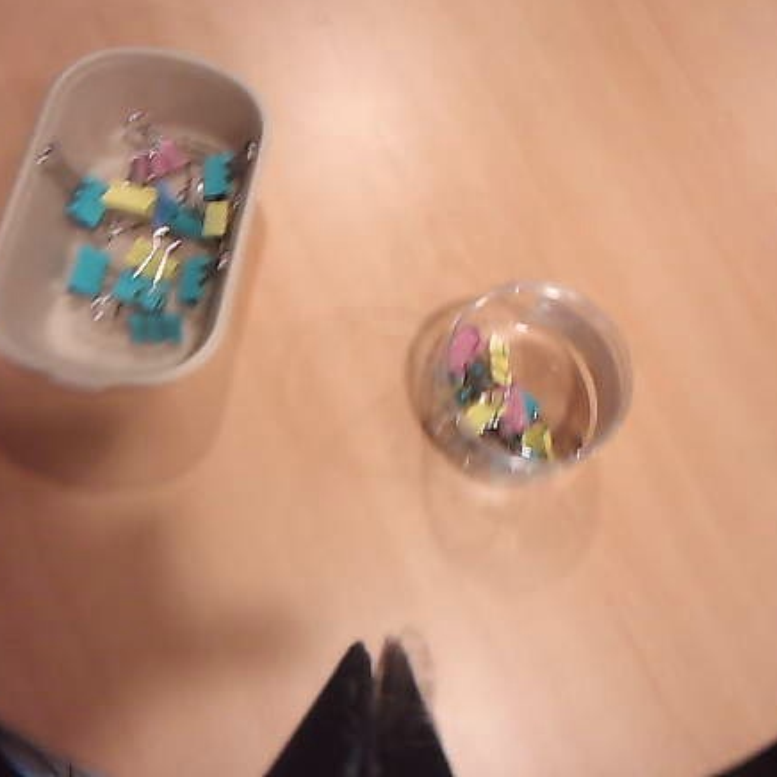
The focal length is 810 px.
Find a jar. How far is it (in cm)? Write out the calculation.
Location: (519, 380)
Opposite edges: (418, 412), (620, 350)
Size in the image = √((620 - 418)² + (412 - 350)²) = 211 px
True size ≈ 12.2 cm
Depth = focal length · true size / size in the image = 810 · 12.2 / 211 = 46.8 cm
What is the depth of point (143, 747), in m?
0.381
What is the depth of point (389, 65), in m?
0.522
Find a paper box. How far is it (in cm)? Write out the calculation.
Location: (13, 305)
Opposite edges: (12, 192), (244, 251)
Size in the image = √((244 - 12)² + (251 - 192)²) = 239 px
True size ≈ 11.5 cm
Depth = focal length · true size / size in the image = 810 · 11.5 / 239 = 39.0 cm
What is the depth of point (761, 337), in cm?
50.6
